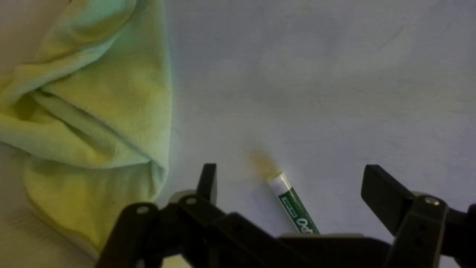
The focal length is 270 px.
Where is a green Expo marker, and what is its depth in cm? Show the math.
Position in the image: (280, 185)
Edges: (286, 211), (301, 201)
Size in pixels = √((301 - 286)² + (211 - 201)²) = 18 px
True size ≈ 1.7 cm
Distance = focal length × true size / size in pixels = 270 × 1.7 / 18 = 25.5 cm
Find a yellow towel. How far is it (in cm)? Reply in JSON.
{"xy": [86, 98], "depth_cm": 24.2}
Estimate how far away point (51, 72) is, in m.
0.246
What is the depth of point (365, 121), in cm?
25.3
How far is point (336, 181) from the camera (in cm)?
26.2
